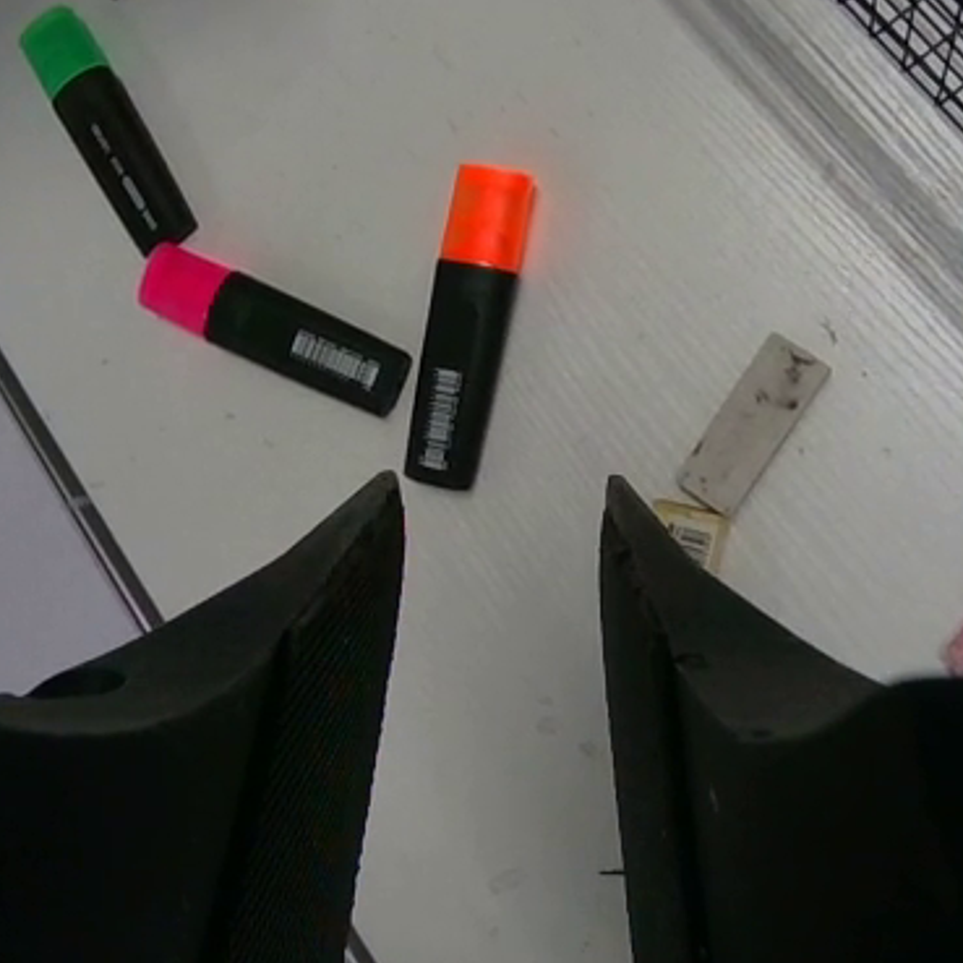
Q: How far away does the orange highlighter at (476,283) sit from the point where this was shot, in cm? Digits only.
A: 32.9
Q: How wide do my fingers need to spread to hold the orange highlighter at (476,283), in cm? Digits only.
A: 2.5
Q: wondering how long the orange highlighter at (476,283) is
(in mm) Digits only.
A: 104
